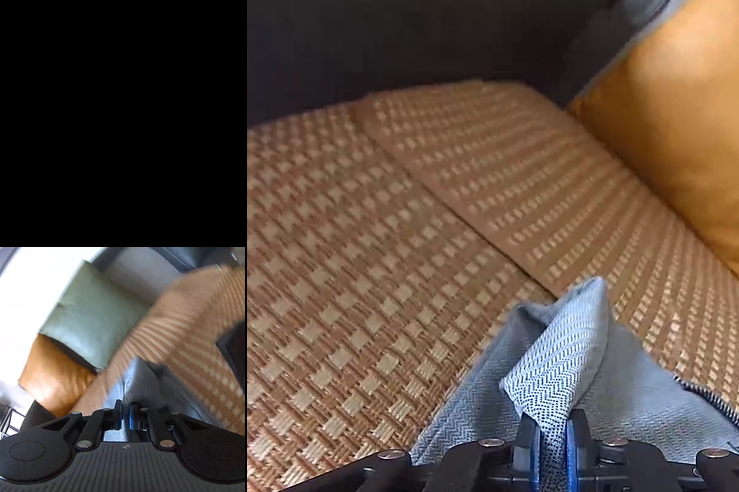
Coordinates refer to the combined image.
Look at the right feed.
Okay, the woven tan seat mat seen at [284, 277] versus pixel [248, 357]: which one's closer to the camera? pixel [248, 357]
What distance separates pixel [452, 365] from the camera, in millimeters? 231mm
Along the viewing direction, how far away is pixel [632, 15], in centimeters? 66.3cm
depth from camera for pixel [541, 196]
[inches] 15.7in
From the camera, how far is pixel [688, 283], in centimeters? 44.9cm
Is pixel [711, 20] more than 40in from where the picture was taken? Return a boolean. false
